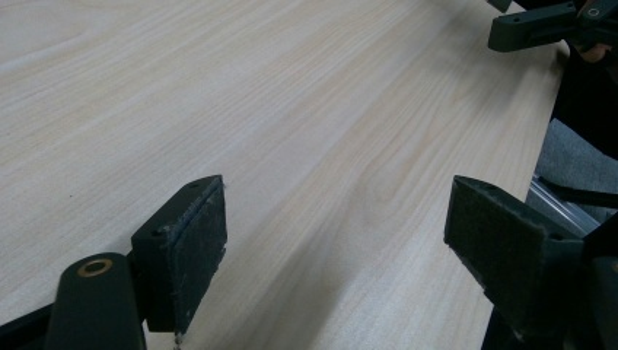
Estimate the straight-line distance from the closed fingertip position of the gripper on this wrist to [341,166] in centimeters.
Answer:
4.6

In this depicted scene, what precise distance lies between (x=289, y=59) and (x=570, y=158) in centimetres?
170.3

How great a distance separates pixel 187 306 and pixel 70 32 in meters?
0.150

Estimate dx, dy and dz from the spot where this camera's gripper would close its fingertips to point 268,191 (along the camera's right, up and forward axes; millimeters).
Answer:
(-27, 0, 26)

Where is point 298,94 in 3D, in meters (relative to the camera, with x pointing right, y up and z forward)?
(-0.006, 0.044, 0.172)

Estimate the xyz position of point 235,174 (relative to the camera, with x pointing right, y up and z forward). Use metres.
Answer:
(-0.032, 0.000, 0.138)

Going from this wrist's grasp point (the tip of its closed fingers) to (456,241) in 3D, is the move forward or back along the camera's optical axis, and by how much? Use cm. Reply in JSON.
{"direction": "back", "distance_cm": 2.0}

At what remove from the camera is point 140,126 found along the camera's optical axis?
0.136 metres

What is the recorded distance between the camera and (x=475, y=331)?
138 millimetres

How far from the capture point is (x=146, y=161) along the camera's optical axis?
0.129m

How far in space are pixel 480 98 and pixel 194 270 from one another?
0.735 ft

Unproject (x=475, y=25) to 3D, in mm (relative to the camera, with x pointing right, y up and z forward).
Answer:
(145, 130, 273)

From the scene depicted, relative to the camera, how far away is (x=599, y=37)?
0.581 ft

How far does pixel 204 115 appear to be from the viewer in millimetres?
148

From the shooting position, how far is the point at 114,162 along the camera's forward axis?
0.125 meters

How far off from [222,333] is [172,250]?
0.059 metres

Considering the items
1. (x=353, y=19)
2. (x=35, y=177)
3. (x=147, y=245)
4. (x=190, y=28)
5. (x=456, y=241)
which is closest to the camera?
(x=147, y=245)

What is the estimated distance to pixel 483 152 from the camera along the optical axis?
19.6cm

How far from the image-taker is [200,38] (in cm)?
17.0

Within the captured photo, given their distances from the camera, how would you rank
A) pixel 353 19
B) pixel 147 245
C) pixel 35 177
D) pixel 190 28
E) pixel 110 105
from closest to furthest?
pixel 147 245
pixel 35 177
pixel 110 105
pixel 190 28
pixel 353 19

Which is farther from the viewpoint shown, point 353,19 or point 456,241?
point 353,19

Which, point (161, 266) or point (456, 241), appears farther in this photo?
point (456, 241)

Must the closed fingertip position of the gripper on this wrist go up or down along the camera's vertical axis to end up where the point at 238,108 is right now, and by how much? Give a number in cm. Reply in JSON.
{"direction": "up", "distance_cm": 4.0}

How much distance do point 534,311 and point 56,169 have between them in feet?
0.506

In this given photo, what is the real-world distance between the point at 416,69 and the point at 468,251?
16.2 cm

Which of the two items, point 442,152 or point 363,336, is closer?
point 363,336

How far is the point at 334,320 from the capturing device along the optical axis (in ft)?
0.400
